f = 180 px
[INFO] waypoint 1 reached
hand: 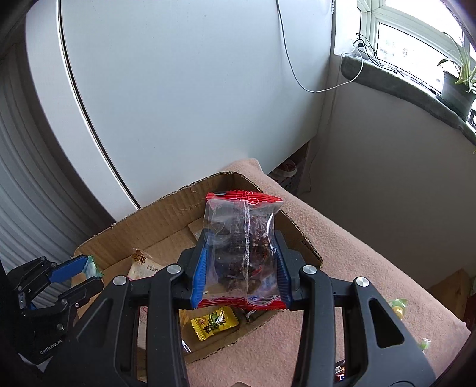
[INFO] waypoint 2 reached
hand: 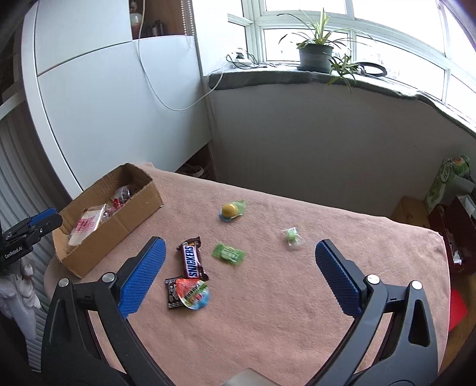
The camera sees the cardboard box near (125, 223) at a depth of 11.3 inches.
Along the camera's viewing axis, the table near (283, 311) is 7.3 inches out.
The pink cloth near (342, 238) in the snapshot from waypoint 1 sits 8.8 inches from the camera.
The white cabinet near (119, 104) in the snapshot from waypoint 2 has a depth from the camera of 15.8 inches.
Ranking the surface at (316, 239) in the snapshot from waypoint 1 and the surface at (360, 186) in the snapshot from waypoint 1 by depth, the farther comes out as the surface at (360, 186) in the snapshot from waypoint 1.
